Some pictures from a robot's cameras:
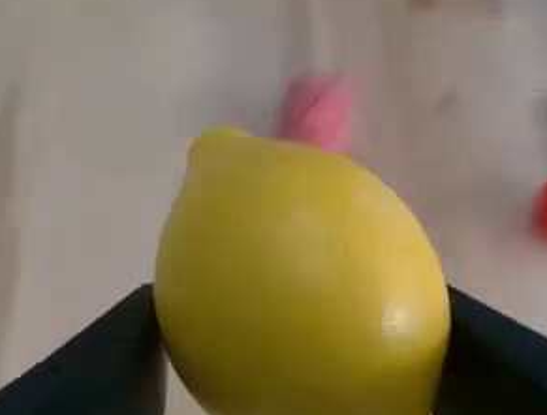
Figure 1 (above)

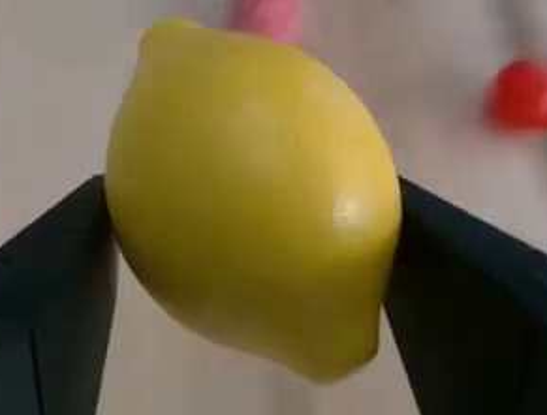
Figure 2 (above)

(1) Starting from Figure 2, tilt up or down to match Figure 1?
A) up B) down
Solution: A
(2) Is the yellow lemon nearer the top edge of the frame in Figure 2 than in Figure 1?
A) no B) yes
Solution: B
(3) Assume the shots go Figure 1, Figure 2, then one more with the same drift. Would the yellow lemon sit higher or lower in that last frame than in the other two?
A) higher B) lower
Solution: A
